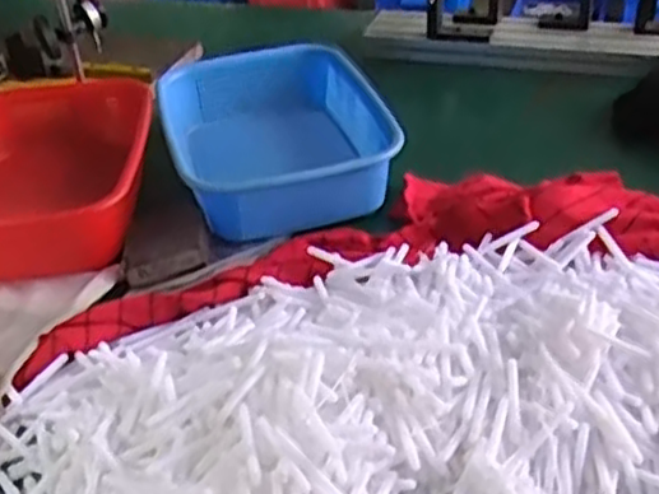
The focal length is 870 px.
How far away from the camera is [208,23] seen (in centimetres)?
122.8

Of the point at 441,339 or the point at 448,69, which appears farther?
the point at 448,69

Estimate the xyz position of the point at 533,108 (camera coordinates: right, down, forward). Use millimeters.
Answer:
(234, -159, 1005)

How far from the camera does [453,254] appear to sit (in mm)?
696

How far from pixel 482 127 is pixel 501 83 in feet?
0.257

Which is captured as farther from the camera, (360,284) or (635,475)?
(360,284)

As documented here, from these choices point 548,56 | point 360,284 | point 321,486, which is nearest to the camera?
point 321,486

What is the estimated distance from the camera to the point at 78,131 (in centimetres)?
91.5

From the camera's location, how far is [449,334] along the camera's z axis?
589mm

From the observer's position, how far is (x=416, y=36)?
105.9 centimetres

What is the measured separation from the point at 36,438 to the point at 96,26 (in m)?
0.514

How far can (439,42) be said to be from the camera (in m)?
1.039

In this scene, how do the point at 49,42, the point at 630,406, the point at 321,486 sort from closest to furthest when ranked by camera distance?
the point at 321,486 < the point at 630,406 < the point at 49,42

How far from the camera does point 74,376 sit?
0.630 metres

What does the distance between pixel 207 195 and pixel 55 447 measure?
0.915 feet

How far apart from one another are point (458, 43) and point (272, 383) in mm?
601

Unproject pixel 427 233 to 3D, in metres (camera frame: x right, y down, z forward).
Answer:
(0.083, -0.011, 0.740)

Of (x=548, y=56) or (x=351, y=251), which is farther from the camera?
(x=548, y=56)

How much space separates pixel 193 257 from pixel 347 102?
0.277 m

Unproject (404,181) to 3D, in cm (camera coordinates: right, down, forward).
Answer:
(7.0, -6.1, 81.7)

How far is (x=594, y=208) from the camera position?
74.7cm

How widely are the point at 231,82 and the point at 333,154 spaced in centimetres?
13.4

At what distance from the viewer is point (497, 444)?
52.9cm
